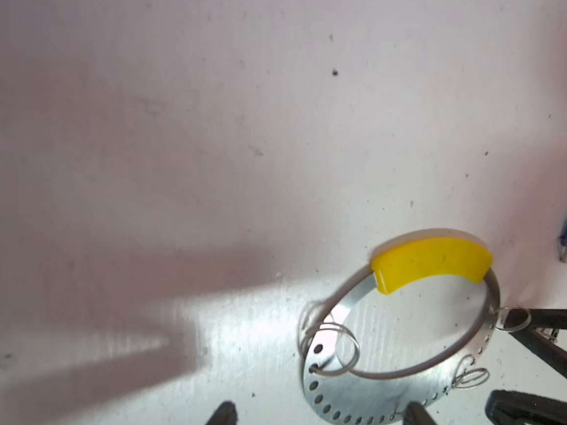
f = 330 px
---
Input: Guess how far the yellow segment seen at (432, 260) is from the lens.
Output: about 146 mm
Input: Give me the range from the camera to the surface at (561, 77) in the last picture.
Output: about 164 mm
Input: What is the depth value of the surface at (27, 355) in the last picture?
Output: about 87 mm
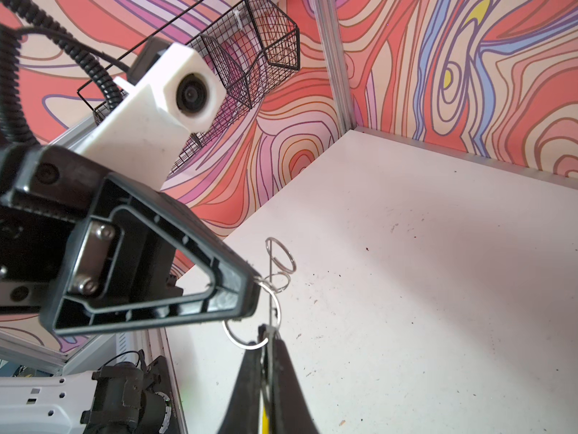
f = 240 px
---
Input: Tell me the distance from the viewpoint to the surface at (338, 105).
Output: about 745 mm
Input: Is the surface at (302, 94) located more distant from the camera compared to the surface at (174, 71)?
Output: yep
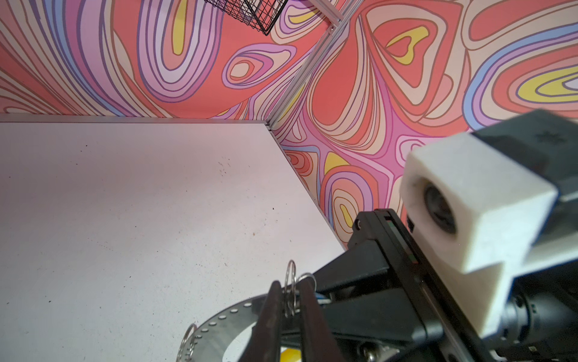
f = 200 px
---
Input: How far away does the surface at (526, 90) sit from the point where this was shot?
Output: about 468 mm
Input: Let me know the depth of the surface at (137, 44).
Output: about 437 mm
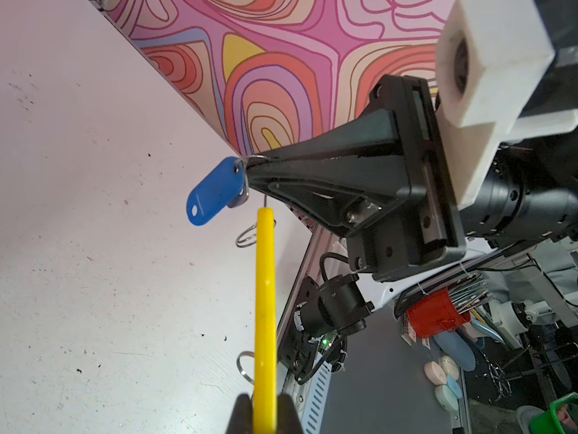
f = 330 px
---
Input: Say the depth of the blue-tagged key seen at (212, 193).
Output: about 179 mm
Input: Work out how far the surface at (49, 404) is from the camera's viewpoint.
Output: about 319 mm
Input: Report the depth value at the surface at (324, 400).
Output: about 573 mm
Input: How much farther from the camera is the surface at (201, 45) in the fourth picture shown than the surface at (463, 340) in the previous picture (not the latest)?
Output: 659 mm
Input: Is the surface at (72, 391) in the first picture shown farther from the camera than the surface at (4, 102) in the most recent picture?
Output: nope
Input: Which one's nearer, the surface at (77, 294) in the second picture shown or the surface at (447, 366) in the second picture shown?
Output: the surface at (77, 294) in the second picture shown
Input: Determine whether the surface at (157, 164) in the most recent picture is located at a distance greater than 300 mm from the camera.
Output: yep
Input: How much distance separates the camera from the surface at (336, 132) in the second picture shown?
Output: about 803 mm
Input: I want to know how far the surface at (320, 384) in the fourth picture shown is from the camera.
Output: about 584 mm
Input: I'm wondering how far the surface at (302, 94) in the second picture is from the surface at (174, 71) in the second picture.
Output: about 616 mm
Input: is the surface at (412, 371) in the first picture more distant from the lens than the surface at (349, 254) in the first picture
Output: yep
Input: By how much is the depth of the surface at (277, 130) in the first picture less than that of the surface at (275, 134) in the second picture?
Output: 575 mm
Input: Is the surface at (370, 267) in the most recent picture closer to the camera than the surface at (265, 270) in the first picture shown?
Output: nope
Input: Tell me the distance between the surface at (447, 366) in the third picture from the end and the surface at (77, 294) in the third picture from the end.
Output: about 415 mm
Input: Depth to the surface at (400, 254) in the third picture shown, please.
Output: about 118 mm
